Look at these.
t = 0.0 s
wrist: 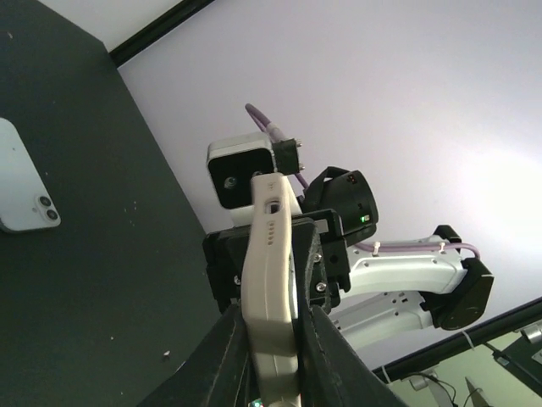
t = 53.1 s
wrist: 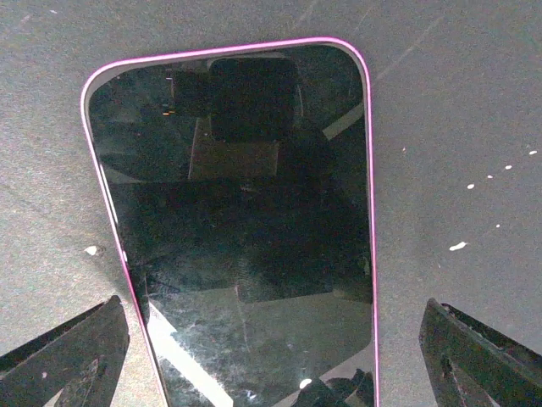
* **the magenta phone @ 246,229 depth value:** 10 centimetres
